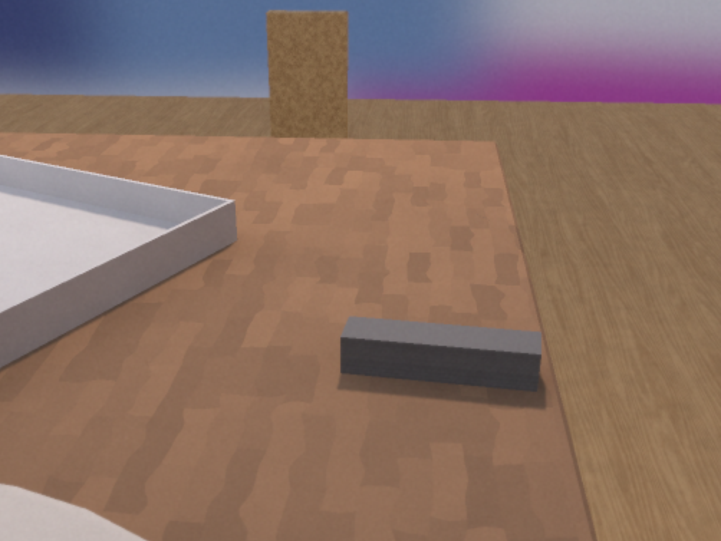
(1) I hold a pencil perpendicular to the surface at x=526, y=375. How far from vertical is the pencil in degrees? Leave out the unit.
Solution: 90
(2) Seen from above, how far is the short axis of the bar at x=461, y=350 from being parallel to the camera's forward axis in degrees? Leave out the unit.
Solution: 10
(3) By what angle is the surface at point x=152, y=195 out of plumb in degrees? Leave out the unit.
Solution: 0
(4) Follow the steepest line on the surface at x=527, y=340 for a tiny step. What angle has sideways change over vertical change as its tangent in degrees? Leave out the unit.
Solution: 90
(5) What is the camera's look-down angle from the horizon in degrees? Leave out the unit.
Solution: 23
